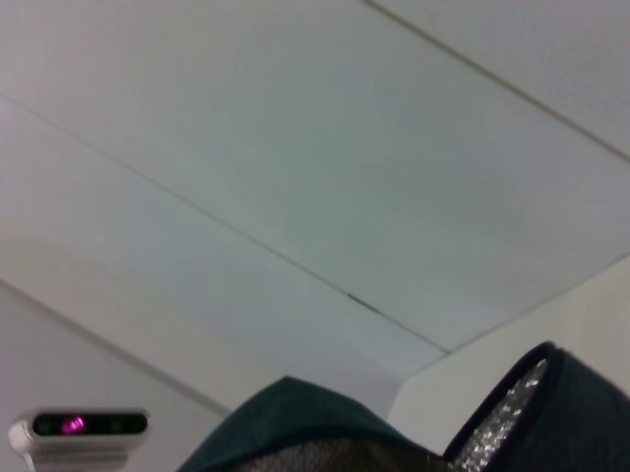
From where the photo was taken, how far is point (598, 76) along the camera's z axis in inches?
15.10

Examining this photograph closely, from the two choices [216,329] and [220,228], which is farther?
[216,329]

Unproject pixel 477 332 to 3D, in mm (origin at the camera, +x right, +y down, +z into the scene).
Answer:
(175, 107, 671)

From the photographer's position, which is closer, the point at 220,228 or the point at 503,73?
the point at 503,73

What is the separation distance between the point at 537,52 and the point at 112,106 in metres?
0.408

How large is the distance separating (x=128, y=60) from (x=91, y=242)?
0.411m

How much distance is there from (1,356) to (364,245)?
0.978 m

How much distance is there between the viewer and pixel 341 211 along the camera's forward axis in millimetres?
589

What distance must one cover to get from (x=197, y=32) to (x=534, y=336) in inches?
15.98

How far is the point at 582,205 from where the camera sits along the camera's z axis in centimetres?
47.1

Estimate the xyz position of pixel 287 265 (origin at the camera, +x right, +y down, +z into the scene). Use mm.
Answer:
(-40, 32, 704)

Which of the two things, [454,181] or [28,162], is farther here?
[28,162]

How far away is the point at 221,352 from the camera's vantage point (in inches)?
39.85

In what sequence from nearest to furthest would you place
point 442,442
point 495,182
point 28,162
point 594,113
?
1. point 594,113
2. point 495,182
3. point 442,442
4. point 28,162

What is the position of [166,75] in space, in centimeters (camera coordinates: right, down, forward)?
(-13.7, -14.5, 53.3)

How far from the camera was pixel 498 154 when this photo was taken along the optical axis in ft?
1.516

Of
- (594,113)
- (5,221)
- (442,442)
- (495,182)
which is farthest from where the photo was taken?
(5,221)

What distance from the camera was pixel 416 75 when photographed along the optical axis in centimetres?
43.5

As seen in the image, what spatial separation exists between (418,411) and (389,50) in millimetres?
463

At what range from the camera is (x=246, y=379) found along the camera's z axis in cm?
106.6

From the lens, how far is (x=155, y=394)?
1.283 m

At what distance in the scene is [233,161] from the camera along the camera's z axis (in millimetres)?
592

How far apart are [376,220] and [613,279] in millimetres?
211
